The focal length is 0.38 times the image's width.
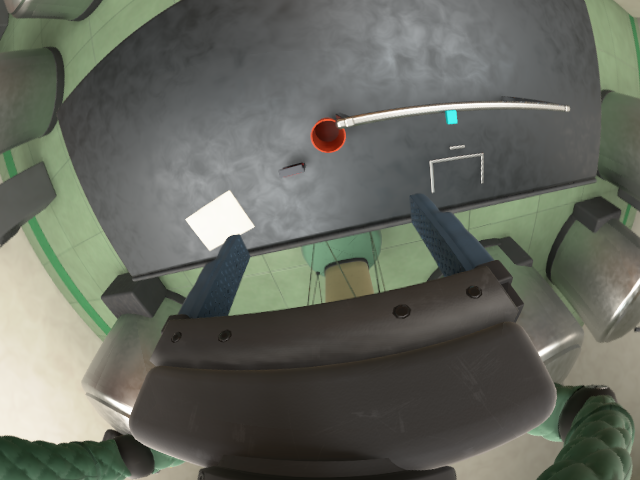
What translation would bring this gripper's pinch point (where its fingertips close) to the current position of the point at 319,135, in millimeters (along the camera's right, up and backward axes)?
(-4, 241, -388)

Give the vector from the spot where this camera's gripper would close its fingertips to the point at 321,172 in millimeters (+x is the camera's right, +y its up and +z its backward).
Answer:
(1, 164, -447)

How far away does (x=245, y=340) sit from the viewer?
61 mm

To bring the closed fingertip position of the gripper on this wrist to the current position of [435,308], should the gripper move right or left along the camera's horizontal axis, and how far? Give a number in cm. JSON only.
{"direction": "right", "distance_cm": 2.6}

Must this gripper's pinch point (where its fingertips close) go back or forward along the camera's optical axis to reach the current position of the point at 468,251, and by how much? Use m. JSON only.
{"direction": "back", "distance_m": 0.069}

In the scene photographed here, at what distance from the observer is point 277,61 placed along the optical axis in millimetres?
450

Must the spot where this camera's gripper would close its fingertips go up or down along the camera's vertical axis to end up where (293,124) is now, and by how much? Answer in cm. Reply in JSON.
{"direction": "up", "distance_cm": 26.9}

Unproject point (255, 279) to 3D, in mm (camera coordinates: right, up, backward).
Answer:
(-526, -322, -1910)

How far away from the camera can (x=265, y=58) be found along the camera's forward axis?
44.5cm

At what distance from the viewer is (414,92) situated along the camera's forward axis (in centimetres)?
48.1

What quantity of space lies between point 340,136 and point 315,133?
0.242 feet

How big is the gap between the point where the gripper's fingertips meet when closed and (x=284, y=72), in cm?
50.1

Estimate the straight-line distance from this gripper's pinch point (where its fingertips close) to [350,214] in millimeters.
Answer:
519

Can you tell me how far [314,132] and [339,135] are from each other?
0.057 m

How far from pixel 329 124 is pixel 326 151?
120mm

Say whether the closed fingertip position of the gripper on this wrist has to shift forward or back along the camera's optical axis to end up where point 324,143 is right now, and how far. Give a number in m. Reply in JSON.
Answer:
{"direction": "forward", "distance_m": 0.375}

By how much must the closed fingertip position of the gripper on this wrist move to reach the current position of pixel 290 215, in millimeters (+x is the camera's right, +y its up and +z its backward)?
(-85, 60, -512)

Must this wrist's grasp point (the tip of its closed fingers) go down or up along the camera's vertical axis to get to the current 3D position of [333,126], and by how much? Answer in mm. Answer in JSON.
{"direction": "up", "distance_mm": 260}

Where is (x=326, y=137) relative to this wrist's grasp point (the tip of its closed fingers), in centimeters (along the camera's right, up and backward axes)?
(1.3, 23.7, -39.1)

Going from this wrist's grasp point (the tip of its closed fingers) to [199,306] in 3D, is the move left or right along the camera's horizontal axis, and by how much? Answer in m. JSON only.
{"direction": "left", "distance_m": 0.059}
